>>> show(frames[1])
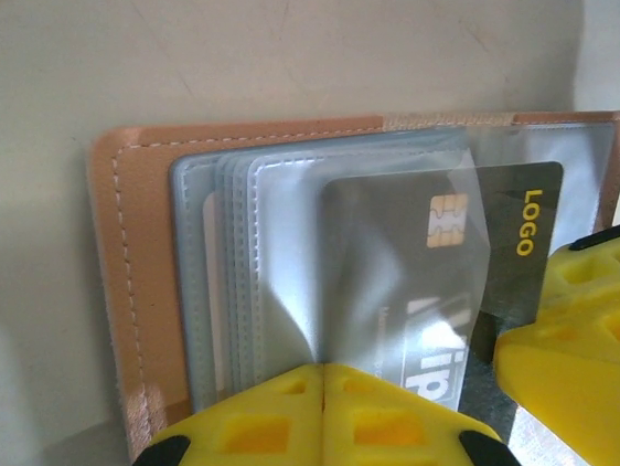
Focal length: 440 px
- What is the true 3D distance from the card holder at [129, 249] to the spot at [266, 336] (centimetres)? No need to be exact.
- ~3 centimeters.
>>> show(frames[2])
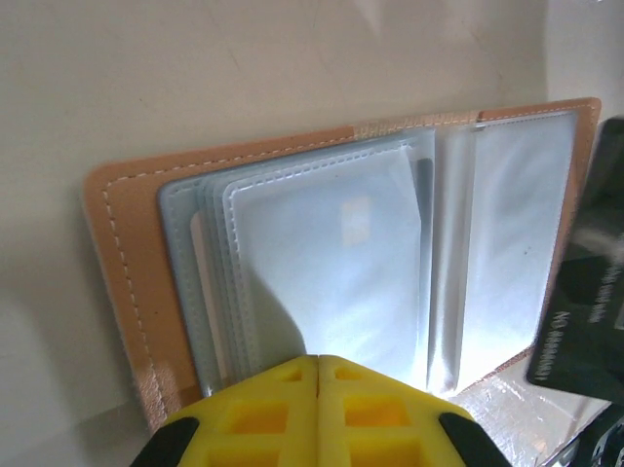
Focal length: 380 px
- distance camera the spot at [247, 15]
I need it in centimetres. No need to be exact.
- ~7 centimeters.
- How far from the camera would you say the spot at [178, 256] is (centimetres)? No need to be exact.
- ~8 centimeters.
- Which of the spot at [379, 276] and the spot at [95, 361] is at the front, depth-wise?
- The spot at [95, 361].
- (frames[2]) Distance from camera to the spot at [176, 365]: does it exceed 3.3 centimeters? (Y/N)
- Y.
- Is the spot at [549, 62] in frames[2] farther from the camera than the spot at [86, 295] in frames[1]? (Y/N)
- Y.
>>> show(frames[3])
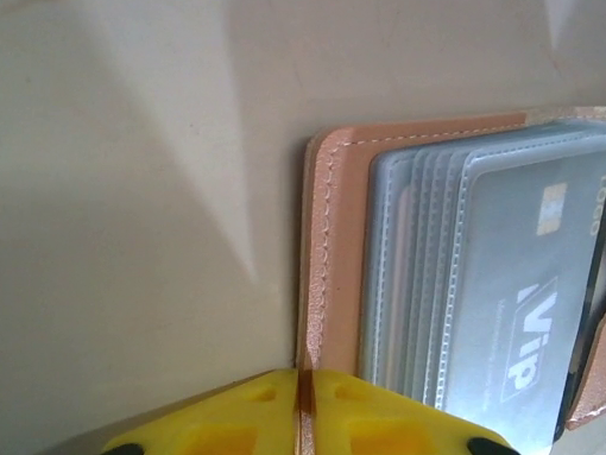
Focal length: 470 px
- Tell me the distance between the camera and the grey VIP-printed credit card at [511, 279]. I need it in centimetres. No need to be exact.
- ~10 centimeters.
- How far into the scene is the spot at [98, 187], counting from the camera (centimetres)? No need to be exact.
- ~6 centimeters.
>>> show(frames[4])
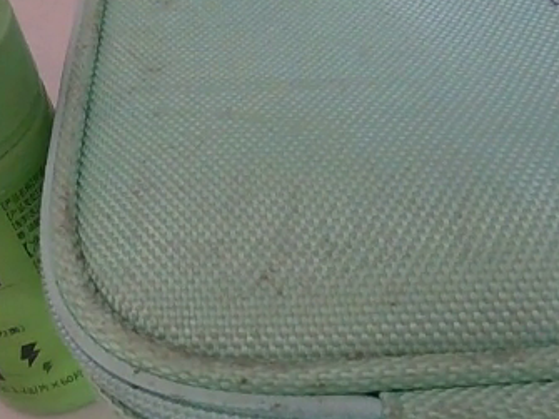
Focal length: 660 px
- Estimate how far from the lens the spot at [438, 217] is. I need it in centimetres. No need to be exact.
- ~10 centimeters.
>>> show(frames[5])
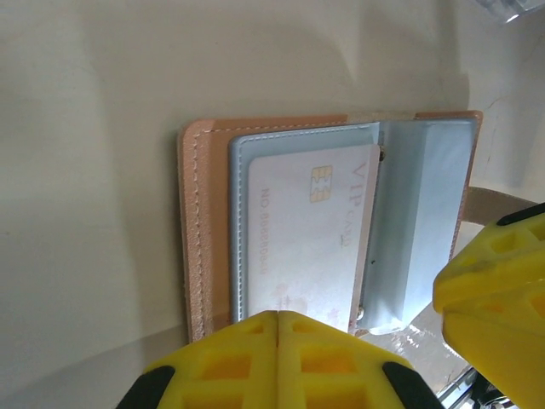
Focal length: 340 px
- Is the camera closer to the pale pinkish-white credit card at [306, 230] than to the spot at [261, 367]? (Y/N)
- N.
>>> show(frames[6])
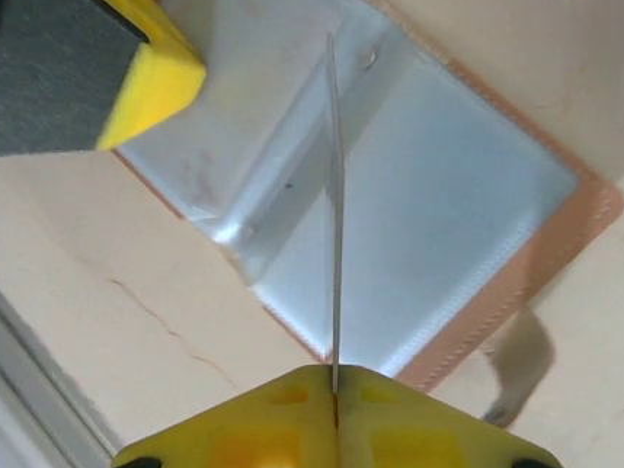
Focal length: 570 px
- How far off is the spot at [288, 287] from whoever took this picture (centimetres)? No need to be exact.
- ~18 centimeters.
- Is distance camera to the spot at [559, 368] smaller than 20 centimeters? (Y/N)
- Y.
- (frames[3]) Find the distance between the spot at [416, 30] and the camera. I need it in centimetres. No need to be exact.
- ~9 centimeters.
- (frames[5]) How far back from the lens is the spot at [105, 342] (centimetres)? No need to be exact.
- ~9 centimeters.
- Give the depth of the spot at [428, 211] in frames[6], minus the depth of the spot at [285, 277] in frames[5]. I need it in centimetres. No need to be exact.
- 5 centimeters.
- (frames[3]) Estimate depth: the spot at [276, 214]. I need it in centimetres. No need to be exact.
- ~8 centimeters.
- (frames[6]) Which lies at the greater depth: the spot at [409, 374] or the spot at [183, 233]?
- The spot at [183, 233].
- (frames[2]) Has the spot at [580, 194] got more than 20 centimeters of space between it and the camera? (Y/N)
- N.
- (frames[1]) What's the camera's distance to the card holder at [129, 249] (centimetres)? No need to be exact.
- ~7 centimeters.
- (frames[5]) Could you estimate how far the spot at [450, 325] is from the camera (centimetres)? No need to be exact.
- ~10 centimeters.
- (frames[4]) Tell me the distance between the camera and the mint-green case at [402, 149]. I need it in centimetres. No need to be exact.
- ~11 centimeters.
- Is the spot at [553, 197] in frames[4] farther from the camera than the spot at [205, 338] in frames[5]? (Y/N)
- Y.
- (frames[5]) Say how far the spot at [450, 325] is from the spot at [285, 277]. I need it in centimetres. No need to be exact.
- ~5 centimeters.
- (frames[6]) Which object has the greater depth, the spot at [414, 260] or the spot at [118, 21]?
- The spot at [414, 260].
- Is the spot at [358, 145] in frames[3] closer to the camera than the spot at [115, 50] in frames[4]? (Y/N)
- Y.
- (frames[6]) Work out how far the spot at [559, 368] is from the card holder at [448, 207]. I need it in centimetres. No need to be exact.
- ~6 centimeters.
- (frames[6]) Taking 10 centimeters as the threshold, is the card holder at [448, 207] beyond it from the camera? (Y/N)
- Y.
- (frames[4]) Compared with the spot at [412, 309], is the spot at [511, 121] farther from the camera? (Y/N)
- Y.
